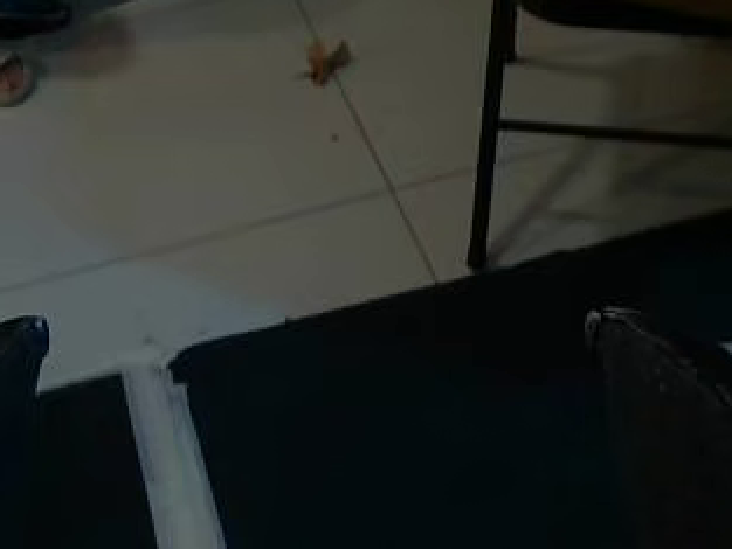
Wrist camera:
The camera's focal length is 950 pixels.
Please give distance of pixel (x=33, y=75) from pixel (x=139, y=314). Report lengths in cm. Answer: Approximately 51.1 cm.
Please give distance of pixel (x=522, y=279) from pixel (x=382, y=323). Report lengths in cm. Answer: Approximately 16.1 cm.
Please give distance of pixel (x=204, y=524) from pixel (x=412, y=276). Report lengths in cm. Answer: Approximately 35.6 cm.
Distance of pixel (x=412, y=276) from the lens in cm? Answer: Approximately 107.8 cm.
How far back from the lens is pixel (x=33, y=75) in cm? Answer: Approximately 135.7 cm.
